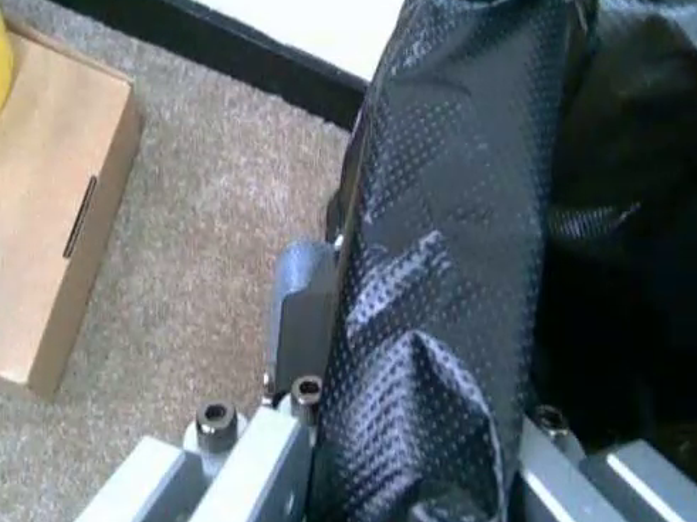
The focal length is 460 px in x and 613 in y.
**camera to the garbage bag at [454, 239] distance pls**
roughly 8.6 cm

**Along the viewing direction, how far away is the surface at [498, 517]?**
roughly 7.4 cm

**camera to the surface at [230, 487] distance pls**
roughly 6.9 cm

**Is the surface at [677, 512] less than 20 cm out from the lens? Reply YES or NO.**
YES

